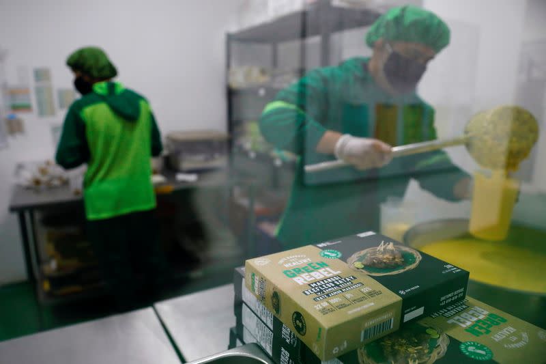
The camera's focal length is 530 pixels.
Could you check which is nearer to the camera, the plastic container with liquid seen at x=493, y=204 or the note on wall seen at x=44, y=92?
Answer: That would be the plastic container with liquid.
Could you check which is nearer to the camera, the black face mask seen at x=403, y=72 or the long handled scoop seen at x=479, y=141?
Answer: That would be the long handled scoop.
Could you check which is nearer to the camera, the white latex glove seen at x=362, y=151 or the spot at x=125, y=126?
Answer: That would be the white latex glove seen at x=362, y=151.
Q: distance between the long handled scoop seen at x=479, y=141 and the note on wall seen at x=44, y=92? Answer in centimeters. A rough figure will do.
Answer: Around 281 cm, point to point.
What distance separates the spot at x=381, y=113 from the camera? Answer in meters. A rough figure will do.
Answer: Roughly 1.62 m.
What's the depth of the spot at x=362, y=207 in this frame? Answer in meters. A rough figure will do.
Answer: Depth: 1.76 m.
